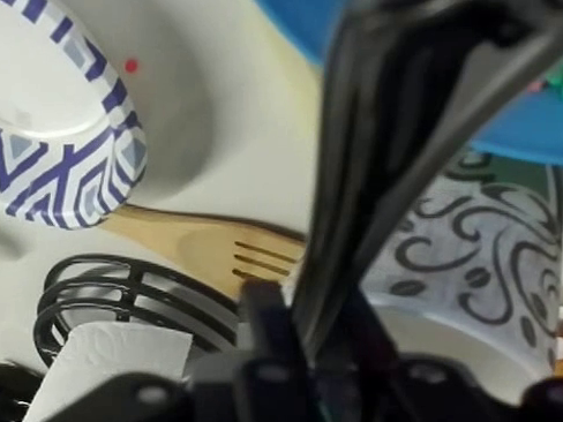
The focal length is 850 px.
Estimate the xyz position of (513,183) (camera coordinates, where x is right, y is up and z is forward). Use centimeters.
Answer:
(6.6, 0.7, 26.0)

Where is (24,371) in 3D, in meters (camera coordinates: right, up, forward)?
(-0.197, -0.124, 0.624)

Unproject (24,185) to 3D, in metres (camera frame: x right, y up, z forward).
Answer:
(-0.123, 0.013, 0.395)

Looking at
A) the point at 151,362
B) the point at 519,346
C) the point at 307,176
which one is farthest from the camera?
the point at 151,362

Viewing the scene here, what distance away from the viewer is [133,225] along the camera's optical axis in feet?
1.386

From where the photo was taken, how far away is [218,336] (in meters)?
0.440

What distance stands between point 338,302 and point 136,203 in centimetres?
28.3

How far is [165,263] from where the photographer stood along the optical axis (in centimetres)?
45.6

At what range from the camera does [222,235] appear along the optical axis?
40.9cm

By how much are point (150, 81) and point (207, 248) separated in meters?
0.101

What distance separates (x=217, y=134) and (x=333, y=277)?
229 mm

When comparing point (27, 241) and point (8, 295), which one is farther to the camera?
point (8, 295)

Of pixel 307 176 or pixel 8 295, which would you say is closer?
pixel 307 176

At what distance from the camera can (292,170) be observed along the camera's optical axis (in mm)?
370

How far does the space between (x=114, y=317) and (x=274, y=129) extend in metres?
0.168

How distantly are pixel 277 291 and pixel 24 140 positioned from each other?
0.895ft

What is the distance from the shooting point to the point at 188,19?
324 mm

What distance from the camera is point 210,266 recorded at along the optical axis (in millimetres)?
430

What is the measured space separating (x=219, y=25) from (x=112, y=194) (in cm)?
8.8

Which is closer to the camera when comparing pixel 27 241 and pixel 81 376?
pixel 81 376

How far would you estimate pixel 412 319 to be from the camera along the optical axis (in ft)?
0.737

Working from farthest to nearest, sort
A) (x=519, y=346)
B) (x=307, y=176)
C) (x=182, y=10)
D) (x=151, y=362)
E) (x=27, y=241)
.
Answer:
(x=27, y=241)
(x=151, y=362)
(x=307, y=176)
(x=182, y=10)
(x=519, y=346)

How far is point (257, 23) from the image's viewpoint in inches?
12.44
